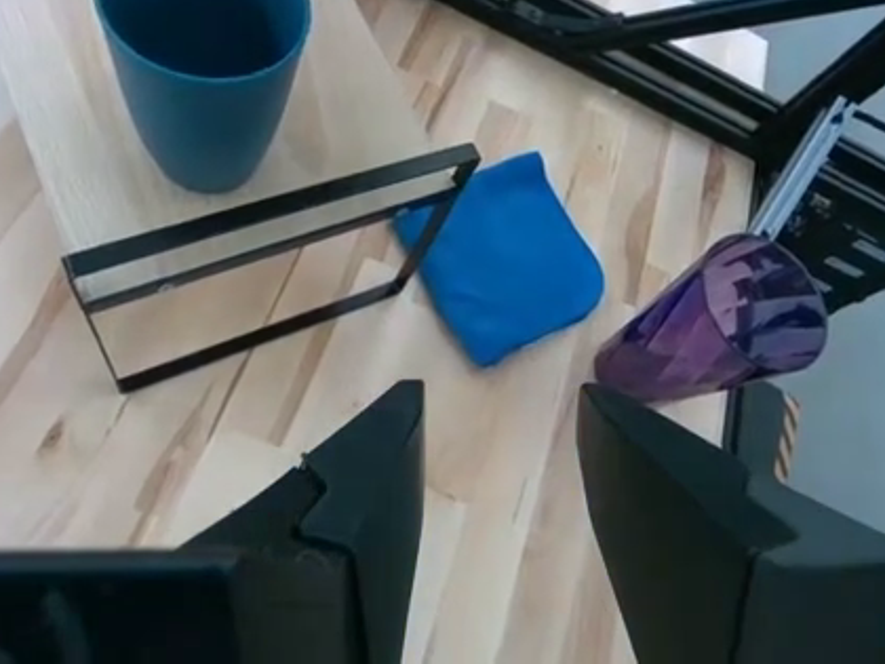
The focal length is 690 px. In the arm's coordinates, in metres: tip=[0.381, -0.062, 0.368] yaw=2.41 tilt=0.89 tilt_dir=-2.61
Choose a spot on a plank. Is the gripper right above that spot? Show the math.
Plank: pixel (26, 32)
Going straight down, the gripper lands at: (255, 588)
Gap right in the image: about -0.162 m
Gap up in the image: about 0.245 m
Image right, in the arm's axes = (cos(yaw), sin(yaw)) = (cos(2.41), sin(2.41)) = (-0.744, 0.668)
Image up, in the arm's axes = (-sin(yaw), cos(yaw)) = (-0.668, -0.744)
Move = gap right * image right + gap up * image up = -0.162 * (-0.744, 0.668) + 0.245 * (-0.668, -0.744) = (-0.043, -0.290) m
New position = tip + move = (0.381, -0.062) + (-0.043, -0.290) = (0.338, -0.352) m
Length of the move = sqrt((-0.043)^2 + (-0.290)^2) = 0.293 m
Lined up (within 0.02 m)? 0.293 >= 0.02, so no
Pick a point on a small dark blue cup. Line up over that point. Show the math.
Small dark blue cup: pixel (205, 43)
Going straight down, the gripper lands at: (255, 588)
Gap right in the image: about -0.072 m
Gap up in the image: about 0.212 m
Image right, in the arm's axes = (cos(yaw), sin(yaw)) = (cos(2.41), sin(2.41)) = (-0.744, 0.668)
Image up, in the arm's axes = (-sin(yaw), cos(yaw)) = (-0.668, -0.744)
Move = gap right * image right + gap up * image up = -0.072 * (-0.744, 0.668) + 0.212 * (-0.668, -0.744) = (-0.088, -0.206) m
New position = tip + move = (0.381, -0.062) + (-0.088, -0.206) = (0.293, -0.268) m
Length of the move = sqrt((-0.088)^2 + (-0.206)^2) = 0.224 m
Lined up to begin with (within 0.02 m)? 0.224 >= 0.02, so no
